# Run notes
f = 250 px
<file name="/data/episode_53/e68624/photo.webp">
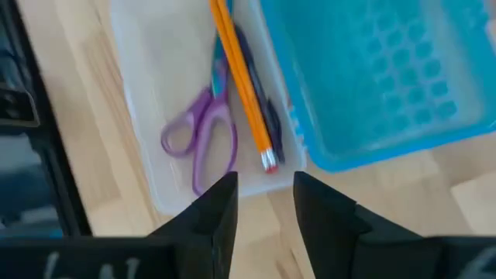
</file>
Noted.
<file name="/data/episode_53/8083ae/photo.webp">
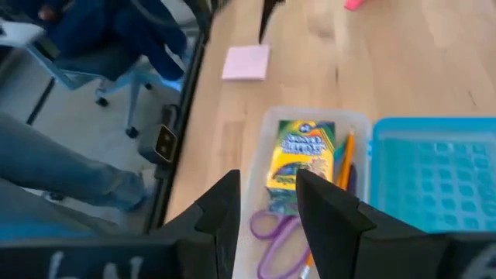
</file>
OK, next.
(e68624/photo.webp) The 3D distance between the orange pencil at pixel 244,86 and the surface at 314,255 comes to 16.3 centimeters.
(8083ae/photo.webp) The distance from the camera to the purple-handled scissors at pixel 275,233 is 28.9 centimeters.
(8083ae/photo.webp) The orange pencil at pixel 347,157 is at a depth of 30.4 centimeters.
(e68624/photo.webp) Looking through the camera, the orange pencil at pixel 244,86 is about 22.2 centimeters away.
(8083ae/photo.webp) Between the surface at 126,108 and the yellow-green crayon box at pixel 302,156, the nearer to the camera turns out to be the yellow-green crayon box at pixel 302,156.
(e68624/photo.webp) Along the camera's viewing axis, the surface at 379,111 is 21.3 centimeters out.
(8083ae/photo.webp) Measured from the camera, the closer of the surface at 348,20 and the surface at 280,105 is the surface at 280,105.
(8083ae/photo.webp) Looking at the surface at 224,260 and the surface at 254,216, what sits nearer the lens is the surface at 224,260.
